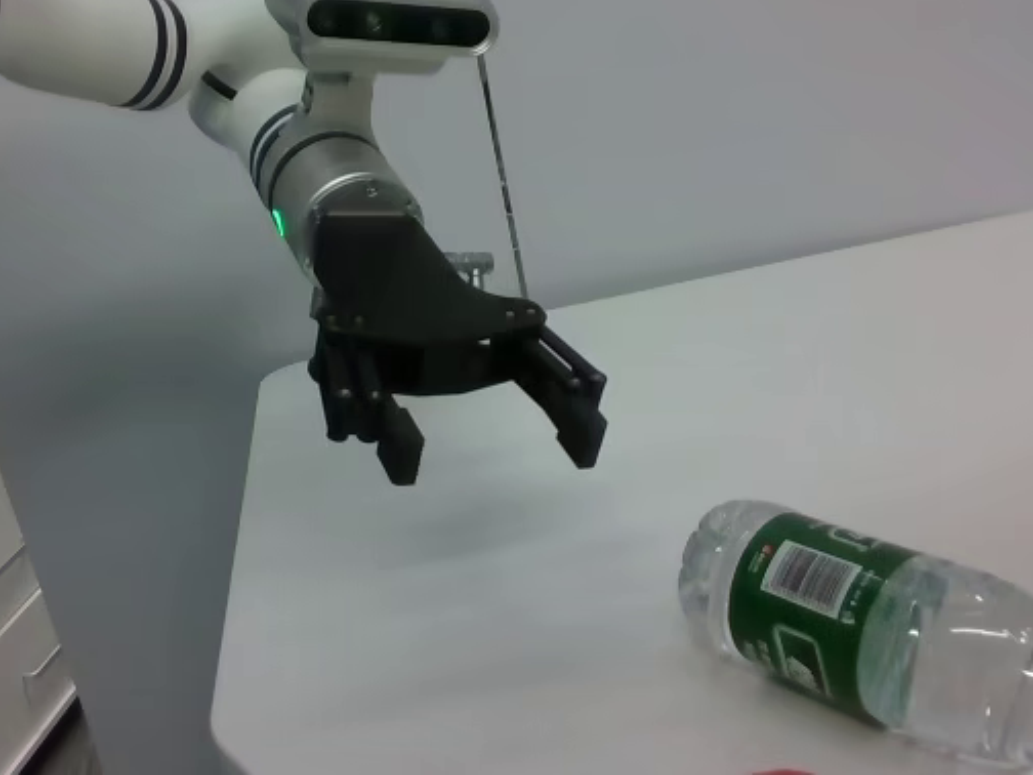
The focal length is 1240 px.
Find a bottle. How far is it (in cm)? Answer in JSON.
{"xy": [917, 642], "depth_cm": 41.6}
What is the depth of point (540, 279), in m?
0.900
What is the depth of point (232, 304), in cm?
87.4
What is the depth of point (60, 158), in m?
0.833
